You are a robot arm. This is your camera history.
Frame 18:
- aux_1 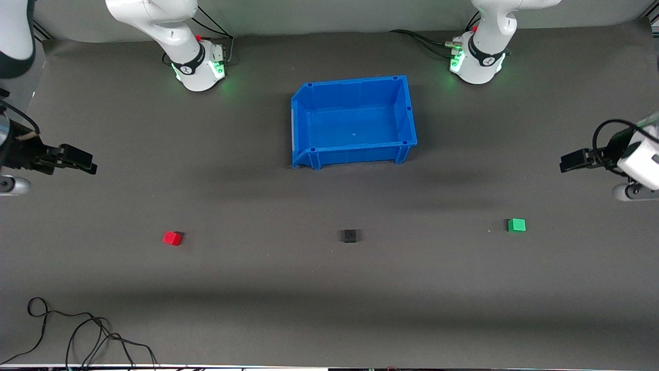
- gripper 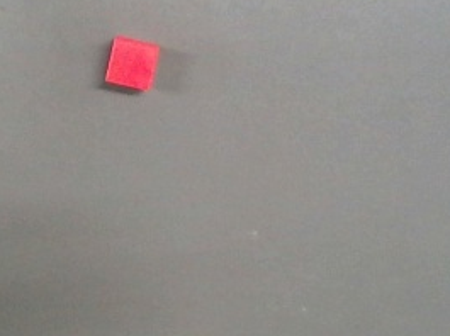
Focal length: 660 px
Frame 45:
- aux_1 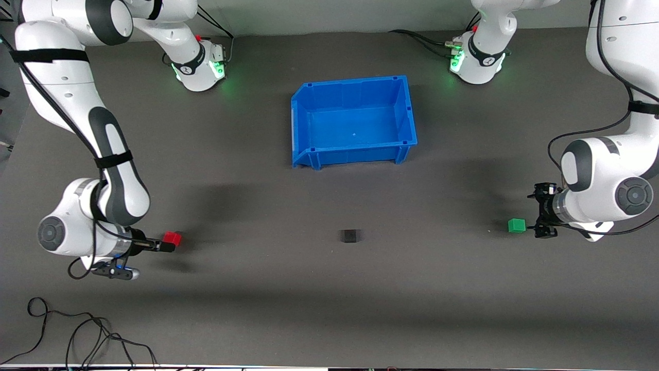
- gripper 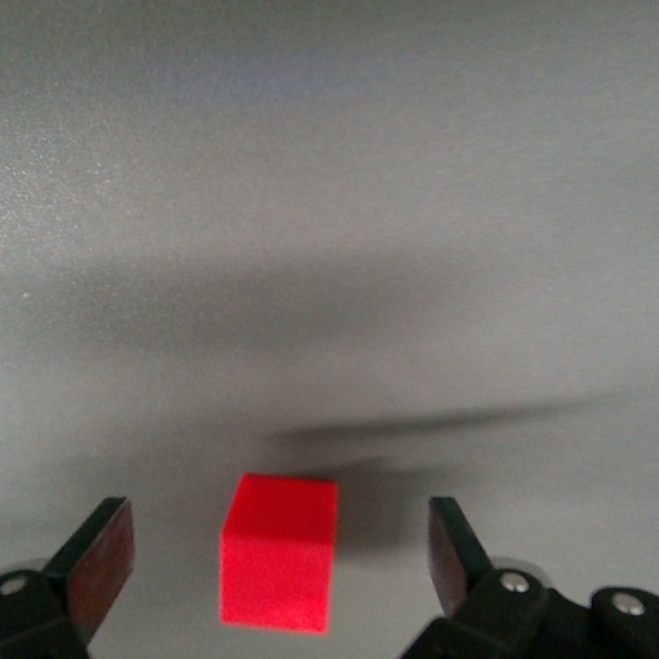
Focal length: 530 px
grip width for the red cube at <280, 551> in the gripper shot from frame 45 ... 33 mm.
